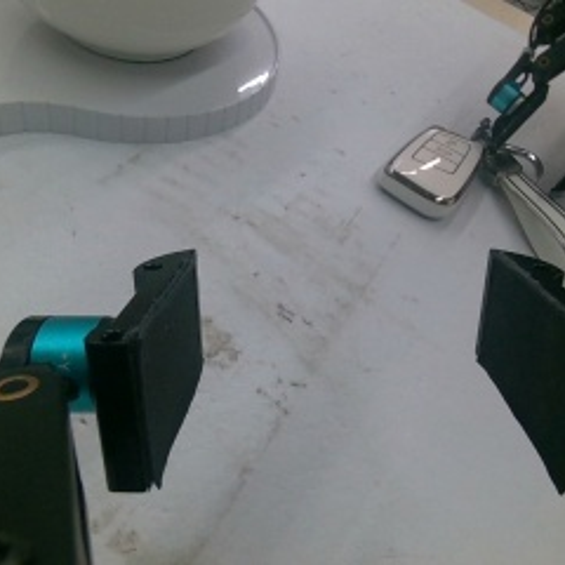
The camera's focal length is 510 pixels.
will need to grip the fob, how wide is it
(A) 3.8 cm (B) 6.6 cm (C) 2.2 cm
-> A
Estimate how far from the lens the fob is.
(A) 26.1 cm (B) 15.3 cm
-> A
